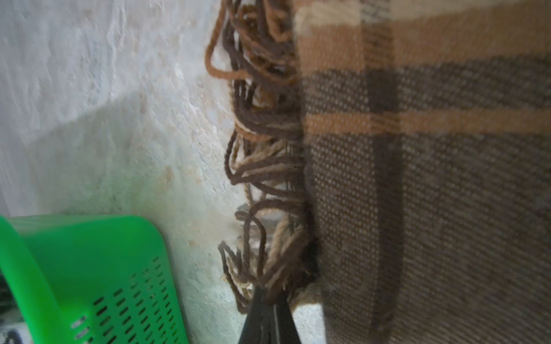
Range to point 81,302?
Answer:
around 124 millimetres
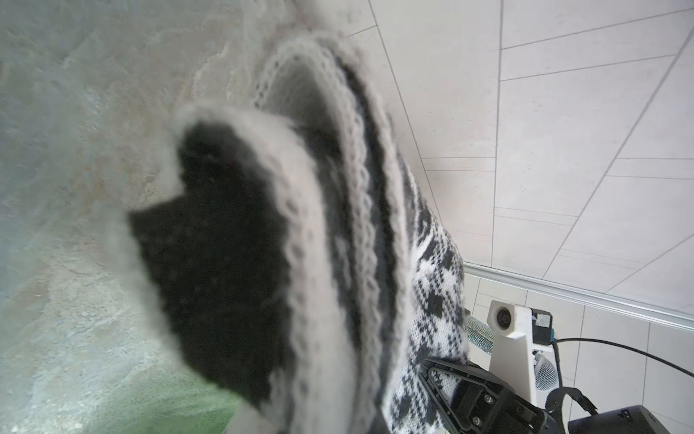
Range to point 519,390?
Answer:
around 239 millimetres
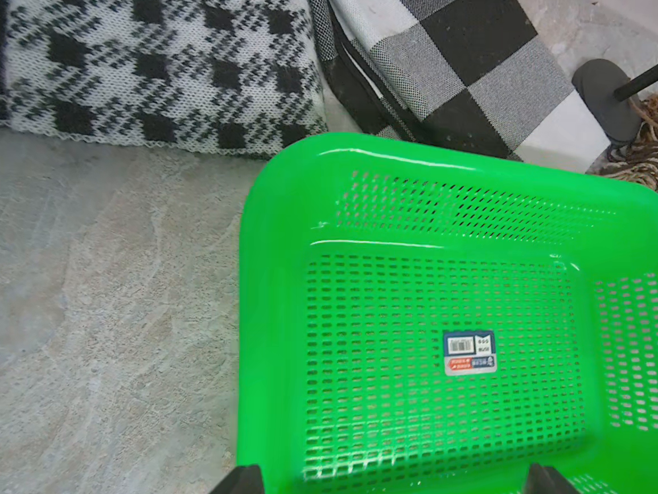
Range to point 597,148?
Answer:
around 399 millimetres
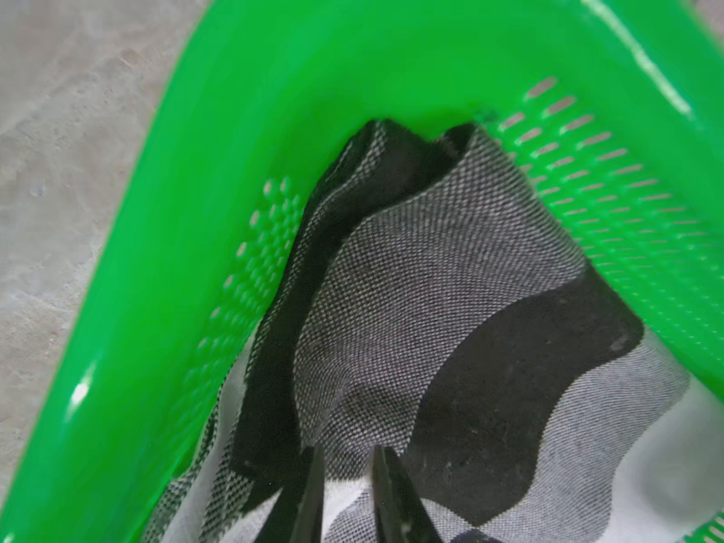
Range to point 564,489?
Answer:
around 155 millimetres
